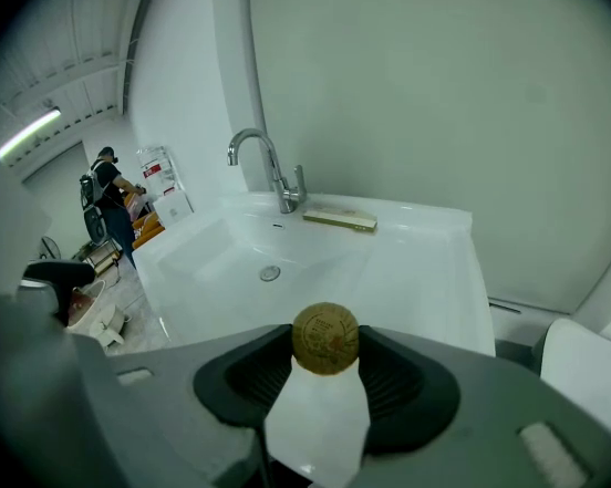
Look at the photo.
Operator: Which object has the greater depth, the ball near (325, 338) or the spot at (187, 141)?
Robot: The spot at (187, 141).
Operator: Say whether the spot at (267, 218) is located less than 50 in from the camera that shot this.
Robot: Yes.
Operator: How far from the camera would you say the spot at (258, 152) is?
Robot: Estimated at 673 mm.
